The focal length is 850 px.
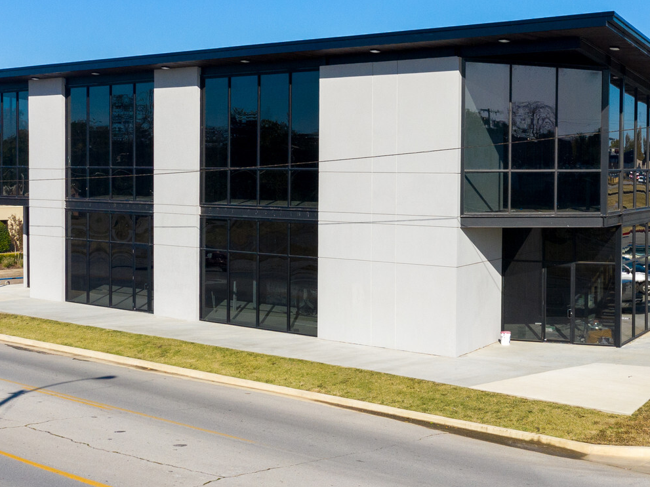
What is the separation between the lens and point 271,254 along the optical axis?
27.8 metres

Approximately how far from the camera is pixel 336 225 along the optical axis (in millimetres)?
25455

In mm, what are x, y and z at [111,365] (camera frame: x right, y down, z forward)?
(-5750, 3319, 24745)

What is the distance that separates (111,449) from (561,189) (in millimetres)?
13216

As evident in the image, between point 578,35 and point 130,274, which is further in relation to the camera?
point 130,274

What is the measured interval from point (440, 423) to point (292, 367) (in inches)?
243

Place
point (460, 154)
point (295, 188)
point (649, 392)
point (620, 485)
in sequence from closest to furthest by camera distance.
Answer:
point (620, 485) < point (649, 392) < point (460, 154) < point (295, 188)

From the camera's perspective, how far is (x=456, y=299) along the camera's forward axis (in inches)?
898

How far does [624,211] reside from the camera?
23194 millimetres

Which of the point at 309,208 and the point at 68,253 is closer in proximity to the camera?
the point at 309,208

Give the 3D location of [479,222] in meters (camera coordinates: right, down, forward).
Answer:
(4.20, -0.57, 22.64)

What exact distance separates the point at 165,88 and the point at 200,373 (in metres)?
12.0

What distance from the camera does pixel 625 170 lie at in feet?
77.9

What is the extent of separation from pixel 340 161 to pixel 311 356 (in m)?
5.73

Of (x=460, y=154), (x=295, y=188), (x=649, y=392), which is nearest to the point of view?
(x=649, y=392)

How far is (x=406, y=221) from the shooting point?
23.8m

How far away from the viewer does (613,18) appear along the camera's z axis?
1955 cm

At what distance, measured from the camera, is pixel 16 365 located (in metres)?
24.6

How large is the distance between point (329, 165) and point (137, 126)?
382 inches

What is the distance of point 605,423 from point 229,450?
7207 mm

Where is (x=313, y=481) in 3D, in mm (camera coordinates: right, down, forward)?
(-144, 3721, 13675)

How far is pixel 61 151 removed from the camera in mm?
35230

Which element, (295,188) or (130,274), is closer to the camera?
(295,188)
